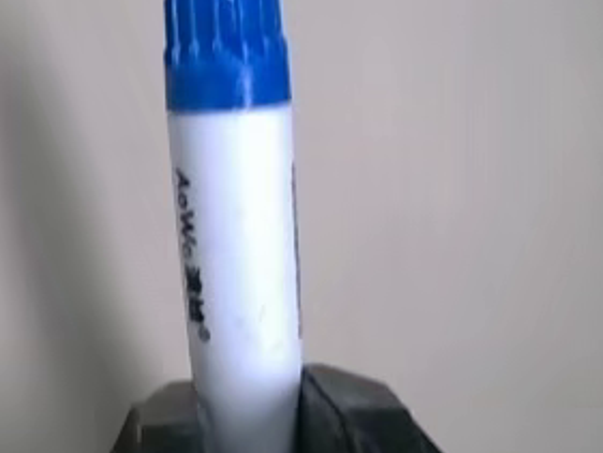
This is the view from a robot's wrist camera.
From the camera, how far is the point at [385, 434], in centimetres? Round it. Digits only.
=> 8
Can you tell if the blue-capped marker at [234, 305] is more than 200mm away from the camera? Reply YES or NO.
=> NO.
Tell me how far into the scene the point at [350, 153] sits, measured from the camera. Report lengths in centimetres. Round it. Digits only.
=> 14
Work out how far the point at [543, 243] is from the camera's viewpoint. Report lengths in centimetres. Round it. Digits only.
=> 14
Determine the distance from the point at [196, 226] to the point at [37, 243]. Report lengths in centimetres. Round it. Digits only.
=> 5
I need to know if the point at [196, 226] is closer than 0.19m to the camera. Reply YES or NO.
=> YES.
